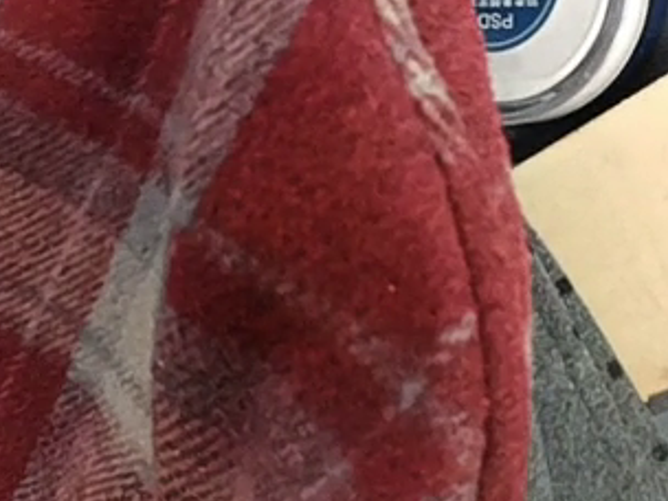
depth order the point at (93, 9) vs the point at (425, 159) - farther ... point at (93, 9)
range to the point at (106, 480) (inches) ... 5
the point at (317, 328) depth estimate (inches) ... 3
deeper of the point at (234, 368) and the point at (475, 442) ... point at (234, 368)
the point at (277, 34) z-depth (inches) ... 3
